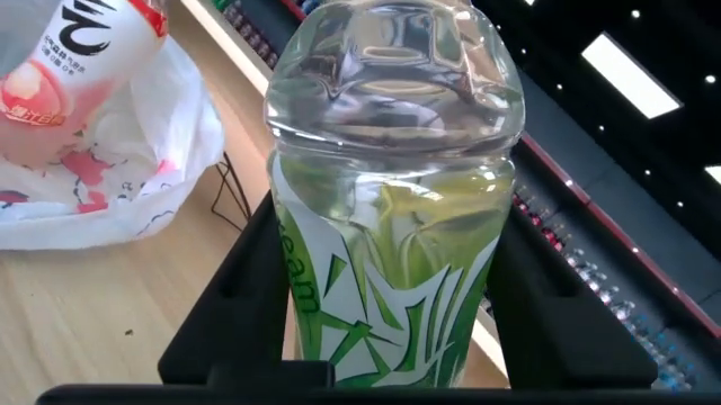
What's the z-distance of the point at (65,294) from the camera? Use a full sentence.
In camera coordinates, the point at (65,294) has a depth of 256 millimeters.
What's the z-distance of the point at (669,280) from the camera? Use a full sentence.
In camera coordinates, the point at (669,280) has a depth of 1689 millimeters.
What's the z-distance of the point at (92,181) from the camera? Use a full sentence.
In camera coordinates, the point at (92,181) has a depth of 340 millimeters.
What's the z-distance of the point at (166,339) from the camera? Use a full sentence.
In camera coordinates, the point at (166,339) has a depth of 295 millimeters.
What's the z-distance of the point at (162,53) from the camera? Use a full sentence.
In camera coordinates, the point at (162,53) has a depth of 352 millimeters.
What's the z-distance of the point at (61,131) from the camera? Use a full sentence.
In camera coordinates, the point at (61,131) has a depth of 293 millimeters.
